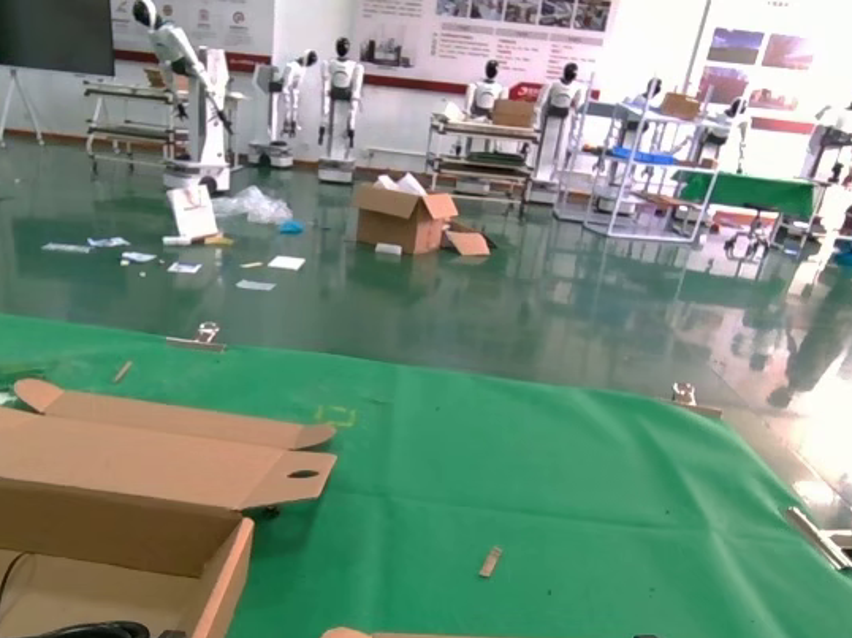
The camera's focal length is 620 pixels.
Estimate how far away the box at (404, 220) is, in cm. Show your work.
Actual size ≈ 57.2 cm
Endpoints: (359, 216), (442, 225)
Apparent size = √((442 - 359)² + (225 - 216)²) = 83 px
Distance from the camera = focal length · actual size / apparent size = 620 · 57.2 / 83 = 427.3 cm
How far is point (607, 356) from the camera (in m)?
2.968
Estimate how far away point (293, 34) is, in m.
5.635
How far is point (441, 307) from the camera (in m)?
3.338
